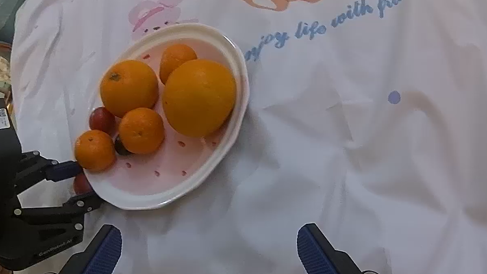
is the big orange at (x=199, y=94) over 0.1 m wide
No.
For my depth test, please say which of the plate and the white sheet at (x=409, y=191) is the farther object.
The plate.
